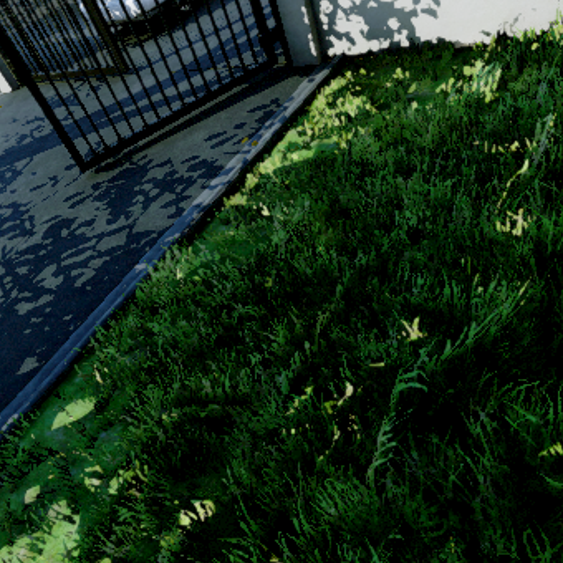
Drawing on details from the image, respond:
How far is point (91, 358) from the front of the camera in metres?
3.97

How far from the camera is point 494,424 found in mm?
2358

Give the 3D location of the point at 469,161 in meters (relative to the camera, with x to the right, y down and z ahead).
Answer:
(1.41, -0.86, 4.18)

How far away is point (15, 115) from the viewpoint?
9.00 meters

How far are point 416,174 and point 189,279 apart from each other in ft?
6.25

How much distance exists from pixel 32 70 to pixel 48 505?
9.90 metres

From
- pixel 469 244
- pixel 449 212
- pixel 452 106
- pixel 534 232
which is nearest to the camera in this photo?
pixel 534 232

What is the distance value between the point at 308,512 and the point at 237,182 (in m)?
3.52

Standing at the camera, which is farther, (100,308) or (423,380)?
(100,308)

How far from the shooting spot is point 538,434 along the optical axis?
2.43 metres

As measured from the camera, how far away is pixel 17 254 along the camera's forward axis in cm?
553

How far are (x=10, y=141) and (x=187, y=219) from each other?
15.0 ft

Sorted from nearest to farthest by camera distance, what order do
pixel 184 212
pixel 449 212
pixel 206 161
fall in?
pixel 449 212, pixel 184 212, pixel 206 161

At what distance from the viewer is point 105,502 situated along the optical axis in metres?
2.91

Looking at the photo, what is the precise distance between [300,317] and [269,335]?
30 centimetres

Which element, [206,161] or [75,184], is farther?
[75,184]

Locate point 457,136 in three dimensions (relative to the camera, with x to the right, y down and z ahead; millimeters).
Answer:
(1403, -1104, 4451)

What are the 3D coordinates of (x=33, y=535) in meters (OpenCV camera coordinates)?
(-1.44, 1.48, 2.89)

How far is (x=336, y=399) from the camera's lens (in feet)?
9.86

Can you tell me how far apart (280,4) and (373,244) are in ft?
12.2

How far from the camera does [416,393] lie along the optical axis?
2.77m

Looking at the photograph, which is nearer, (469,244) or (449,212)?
(469,244)

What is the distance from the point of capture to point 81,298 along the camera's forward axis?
4.60 m
